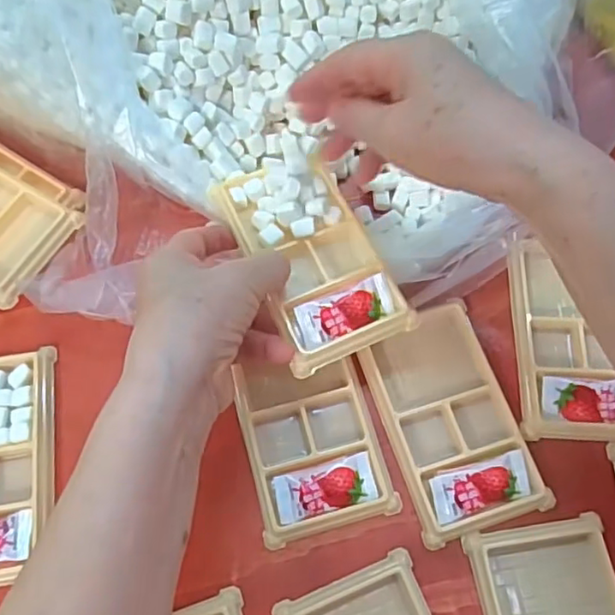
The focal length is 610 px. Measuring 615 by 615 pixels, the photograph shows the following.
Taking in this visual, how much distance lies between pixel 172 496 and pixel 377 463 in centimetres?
14.0

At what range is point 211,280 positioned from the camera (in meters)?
0.292

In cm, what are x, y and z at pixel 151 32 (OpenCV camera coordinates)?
(-10.0, -17.6, 38.9)

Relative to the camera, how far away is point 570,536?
349 mm

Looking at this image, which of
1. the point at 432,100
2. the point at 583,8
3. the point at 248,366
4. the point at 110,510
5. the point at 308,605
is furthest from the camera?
the point at 583,8

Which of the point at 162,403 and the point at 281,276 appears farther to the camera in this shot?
the point at 281,276

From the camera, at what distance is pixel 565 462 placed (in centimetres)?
36.6

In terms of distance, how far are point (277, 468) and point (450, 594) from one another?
0.118 metres

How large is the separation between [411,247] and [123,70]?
0.703ft

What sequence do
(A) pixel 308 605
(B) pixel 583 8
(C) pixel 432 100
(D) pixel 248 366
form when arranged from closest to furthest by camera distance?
(C) pixel 432 100 → (A) pixel 308 605 → (D) pixel 248 366 → (B) pixel 583 8

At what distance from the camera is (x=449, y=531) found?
0.344 metres

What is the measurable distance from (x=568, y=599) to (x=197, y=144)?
351 mm

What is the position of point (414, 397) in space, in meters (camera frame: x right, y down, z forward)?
(0.068, 0.056, 0.383)

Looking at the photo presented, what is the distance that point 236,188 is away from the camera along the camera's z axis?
38.2 centimetres

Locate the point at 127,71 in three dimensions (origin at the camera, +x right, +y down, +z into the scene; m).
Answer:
(-0.112, -0.147, 0.377)

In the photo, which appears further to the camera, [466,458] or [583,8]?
[583,8]

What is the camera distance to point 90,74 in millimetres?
368

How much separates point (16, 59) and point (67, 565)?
292mm

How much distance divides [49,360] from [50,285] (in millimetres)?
48

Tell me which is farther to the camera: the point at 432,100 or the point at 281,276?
the point at 281,276

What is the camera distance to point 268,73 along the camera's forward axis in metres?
0.418

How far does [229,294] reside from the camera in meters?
0.293

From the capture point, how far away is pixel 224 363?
0.292 meters
